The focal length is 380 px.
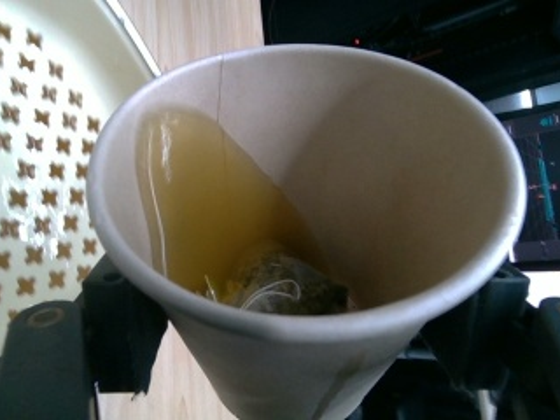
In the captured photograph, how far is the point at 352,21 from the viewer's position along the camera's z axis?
1.559 meters

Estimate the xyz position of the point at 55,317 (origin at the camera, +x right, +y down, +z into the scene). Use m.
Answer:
(-0.040, 0.019, 0.064)

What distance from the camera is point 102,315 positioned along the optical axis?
0.225ft

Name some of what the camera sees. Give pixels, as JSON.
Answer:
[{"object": "paper cup", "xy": [310, 217]}, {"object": "wet tea bag", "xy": [280, 282]}]

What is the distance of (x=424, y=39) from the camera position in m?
1.845

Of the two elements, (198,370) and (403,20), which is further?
(403,20)

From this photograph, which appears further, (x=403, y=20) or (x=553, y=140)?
(x=403, y=20)

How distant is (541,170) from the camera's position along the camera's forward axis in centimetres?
165.7

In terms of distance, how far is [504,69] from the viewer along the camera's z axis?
1638 mm

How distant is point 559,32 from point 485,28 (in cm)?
25.9

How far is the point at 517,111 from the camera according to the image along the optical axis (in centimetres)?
171.1

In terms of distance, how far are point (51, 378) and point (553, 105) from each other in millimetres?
1998

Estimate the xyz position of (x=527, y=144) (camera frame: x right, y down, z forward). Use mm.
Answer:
(1037, -276, 1671)

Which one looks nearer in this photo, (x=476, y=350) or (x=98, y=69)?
(x=476, y=350)

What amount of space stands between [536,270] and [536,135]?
56.7 centimetres

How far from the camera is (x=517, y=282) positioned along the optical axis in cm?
7.3

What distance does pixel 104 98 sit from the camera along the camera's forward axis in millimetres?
165

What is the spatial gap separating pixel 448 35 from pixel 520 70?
0.351 meters
